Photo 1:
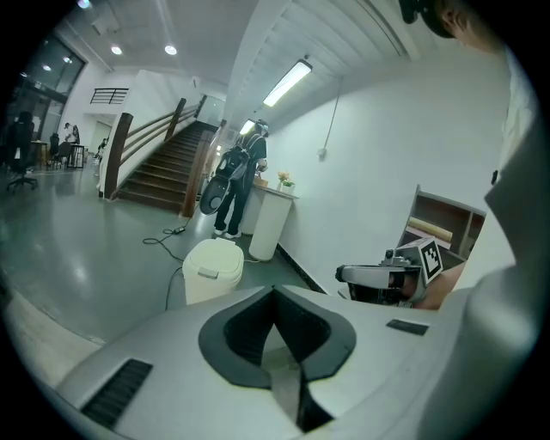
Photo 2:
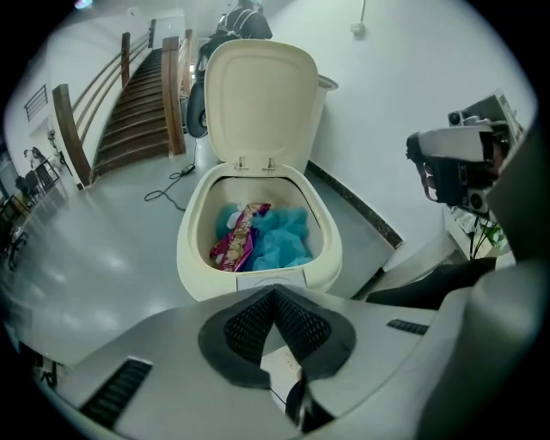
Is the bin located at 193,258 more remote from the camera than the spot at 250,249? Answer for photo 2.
no
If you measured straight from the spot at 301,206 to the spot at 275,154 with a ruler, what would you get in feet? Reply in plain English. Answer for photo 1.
Approximately 5.4 feet.
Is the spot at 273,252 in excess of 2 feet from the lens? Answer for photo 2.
no
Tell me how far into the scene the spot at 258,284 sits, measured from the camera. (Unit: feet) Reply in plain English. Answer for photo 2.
Roughly 0.4 feet.
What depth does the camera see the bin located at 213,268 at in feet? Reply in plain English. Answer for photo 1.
1.4 feet, roughly.
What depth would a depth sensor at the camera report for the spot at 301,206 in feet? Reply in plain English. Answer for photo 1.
5.1 feet, roughly.
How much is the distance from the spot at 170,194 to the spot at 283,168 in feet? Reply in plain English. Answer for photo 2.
Somewhere around 3.1 feet.
